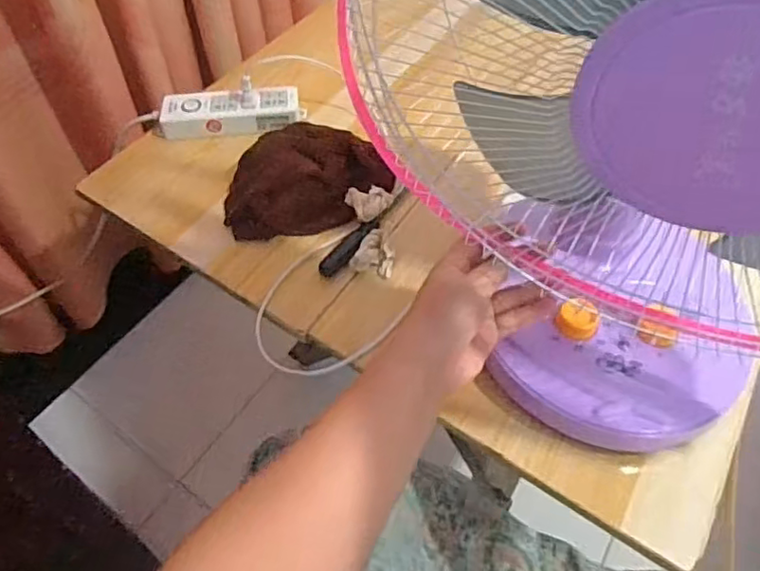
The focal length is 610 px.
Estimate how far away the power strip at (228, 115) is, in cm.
76.7
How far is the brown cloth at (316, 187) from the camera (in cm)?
67.8
